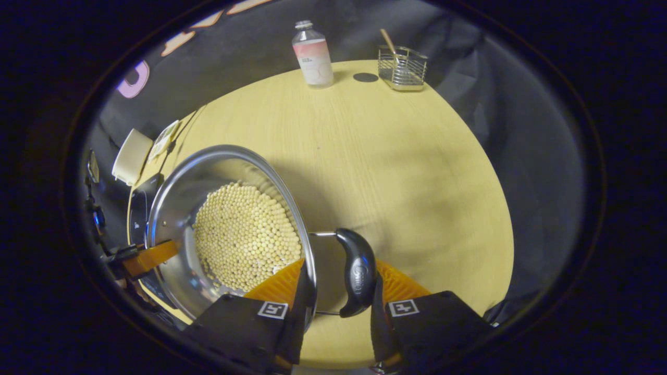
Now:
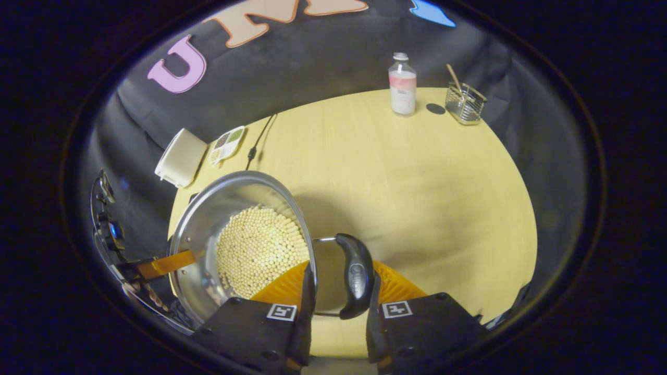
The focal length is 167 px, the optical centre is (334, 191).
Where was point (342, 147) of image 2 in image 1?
[240, 130]
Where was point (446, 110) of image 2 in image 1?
[379, 78]
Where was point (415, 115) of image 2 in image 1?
[334, 86]
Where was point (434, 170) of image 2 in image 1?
[334, 145]
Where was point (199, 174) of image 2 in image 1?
[144, 171]
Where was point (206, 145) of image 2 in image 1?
[152, 141]
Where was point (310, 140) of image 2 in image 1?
[218, 128]
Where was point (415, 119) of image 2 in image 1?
[331, 90]
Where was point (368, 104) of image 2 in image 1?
[286, 83]
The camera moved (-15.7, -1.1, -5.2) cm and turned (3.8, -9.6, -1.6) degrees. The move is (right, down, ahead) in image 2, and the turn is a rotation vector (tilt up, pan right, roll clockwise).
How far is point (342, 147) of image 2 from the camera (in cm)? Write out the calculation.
Same point in image 1: (240, 130)
Lens distortion: too large to triangulate
Estimated depth ≈ 37.0 cm
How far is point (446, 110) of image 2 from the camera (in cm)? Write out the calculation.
Same point in image 1: (379, 78)
Lens distortion: too large to triangulate
Estimated depth ≈ 34.5 cm
